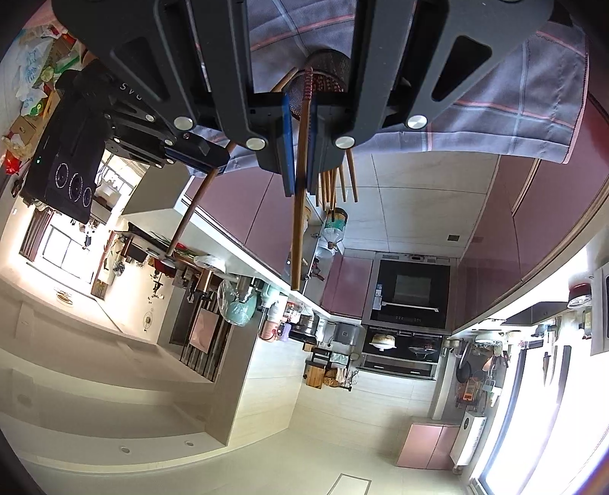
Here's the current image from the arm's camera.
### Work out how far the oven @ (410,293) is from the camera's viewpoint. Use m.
2.10 meters

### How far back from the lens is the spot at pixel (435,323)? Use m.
1.86 meters

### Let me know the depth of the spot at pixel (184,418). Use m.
1.84 meters

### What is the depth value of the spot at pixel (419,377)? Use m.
2.04 meters

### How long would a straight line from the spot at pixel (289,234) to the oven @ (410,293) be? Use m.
1.39 meters

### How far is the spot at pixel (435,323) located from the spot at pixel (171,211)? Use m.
2.21 meters

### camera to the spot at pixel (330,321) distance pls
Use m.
2.46 meters

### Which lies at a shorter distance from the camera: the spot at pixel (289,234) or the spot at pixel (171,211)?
The spot at pixel (171,211)

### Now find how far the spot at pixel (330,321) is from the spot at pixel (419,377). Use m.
1.22 meters

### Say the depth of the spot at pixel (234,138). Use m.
0.08 meters

